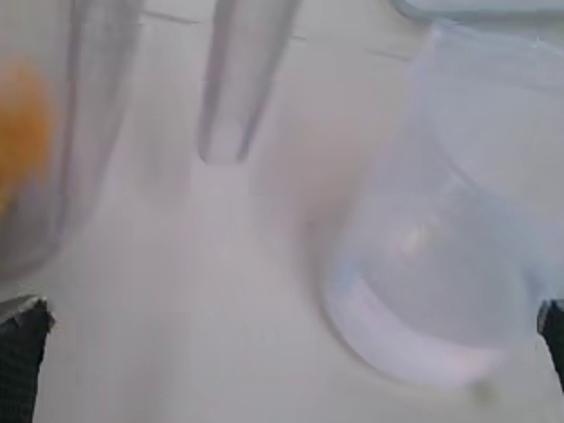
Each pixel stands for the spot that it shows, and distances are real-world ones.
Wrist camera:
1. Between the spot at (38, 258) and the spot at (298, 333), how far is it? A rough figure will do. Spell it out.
eleven centimetres
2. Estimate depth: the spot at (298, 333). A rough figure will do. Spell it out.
twenty-nine centimetres
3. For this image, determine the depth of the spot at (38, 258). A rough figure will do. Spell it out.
twenty-seven centimetres
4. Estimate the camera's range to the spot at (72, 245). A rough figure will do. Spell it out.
twenty-eight centimetres
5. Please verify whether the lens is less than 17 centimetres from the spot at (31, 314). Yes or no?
yes
